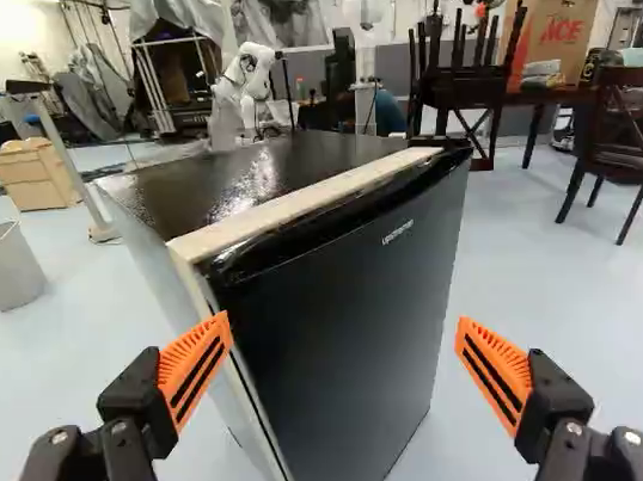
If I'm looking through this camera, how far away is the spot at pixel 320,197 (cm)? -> 32.0
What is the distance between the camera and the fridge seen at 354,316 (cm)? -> 36.4
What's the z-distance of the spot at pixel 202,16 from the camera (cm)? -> 427.0
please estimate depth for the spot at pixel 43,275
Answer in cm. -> 181.2
